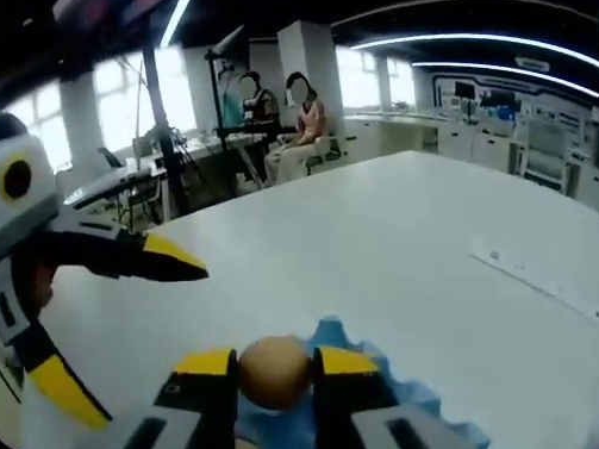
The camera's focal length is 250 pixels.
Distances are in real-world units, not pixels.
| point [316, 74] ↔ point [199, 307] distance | 4.23 m |
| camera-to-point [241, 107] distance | 1.54 m |
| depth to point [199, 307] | 0.24 m |
